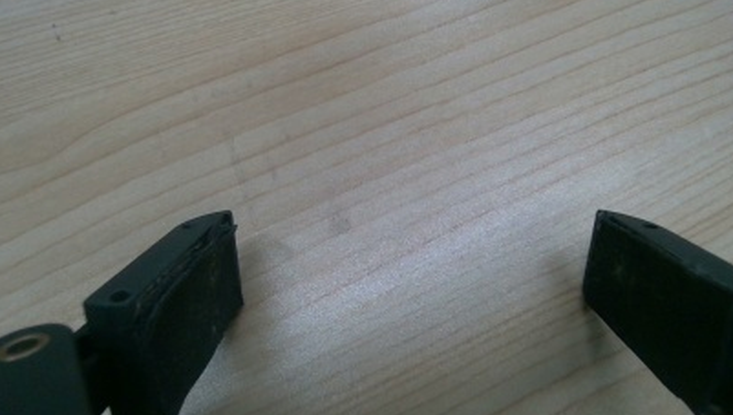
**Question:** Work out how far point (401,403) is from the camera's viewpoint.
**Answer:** Approximately 9.1 centimeters

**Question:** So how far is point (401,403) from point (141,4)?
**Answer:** Approximately 14.9 centimeters

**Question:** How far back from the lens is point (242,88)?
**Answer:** Approximately 12.2 centimeters

